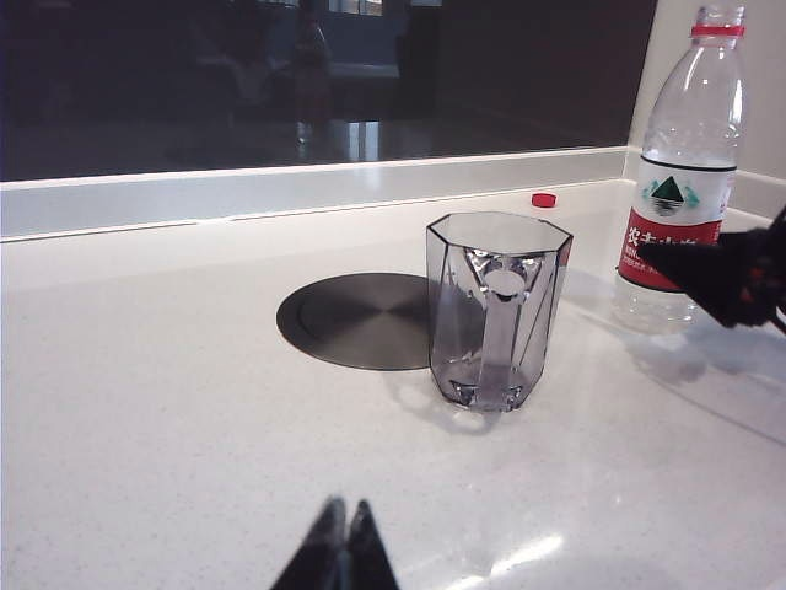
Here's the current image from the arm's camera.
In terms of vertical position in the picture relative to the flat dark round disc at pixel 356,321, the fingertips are further down.
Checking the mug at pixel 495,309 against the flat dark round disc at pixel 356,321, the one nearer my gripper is the mug.
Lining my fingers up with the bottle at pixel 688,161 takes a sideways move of 192 mm to the right.
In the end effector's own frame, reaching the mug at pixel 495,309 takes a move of 57 mm to the right, 72 mm down and 195 mm forward.
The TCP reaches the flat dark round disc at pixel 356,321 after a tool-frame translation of 30 mm to the left, 147 mm down and 304 mm forward.
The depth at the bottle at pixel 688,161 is 366 mm.
